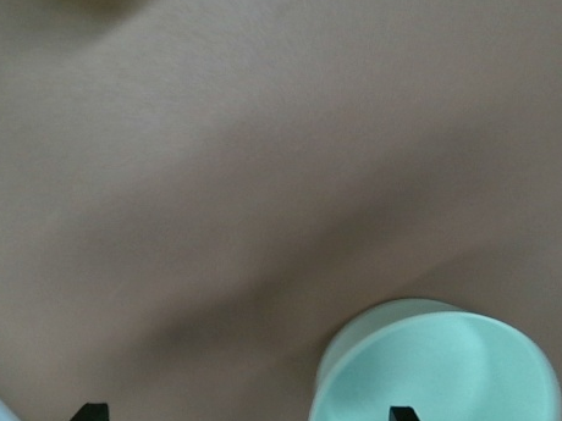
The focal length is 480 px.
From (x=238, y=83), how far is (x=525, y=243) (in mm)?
171

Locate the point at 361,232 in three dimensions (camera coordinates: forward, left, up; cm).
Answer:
(24.1, -4.1, -1.1)

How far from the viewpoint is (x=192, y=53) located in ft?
0.709

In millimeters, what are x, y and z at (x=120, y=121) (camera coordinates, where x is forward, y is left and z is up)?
(219, 74, 41)

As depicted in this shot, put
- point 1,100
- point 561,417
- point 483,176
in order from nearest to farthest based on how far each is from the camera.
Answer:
point 1,100 < point 483,176 < point 561,417

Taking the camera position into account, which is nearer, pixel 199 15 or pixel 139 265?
pixel 199 15

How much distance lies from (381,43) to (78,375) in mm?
225

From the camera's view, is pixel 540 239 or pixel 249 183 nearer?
pixel 249 183

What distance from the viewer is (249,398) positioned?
255mm

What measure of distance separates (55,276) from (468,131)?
216 millimetres

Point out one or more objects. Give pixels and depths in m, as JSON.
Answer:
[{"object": "bowl", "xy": [461, 400], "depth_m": 0.267}]

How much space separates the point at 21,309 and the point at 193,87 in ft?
0.457

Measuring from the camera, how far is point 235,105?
0.222 m

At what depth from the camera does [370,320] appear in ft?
0.787

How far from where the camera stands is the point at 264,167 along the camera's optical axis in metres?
0.230

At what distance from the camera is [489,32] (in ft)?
0.742

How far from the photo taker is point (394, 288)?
0.818 ft

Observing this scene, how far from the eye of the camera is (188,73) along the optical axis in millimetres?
218
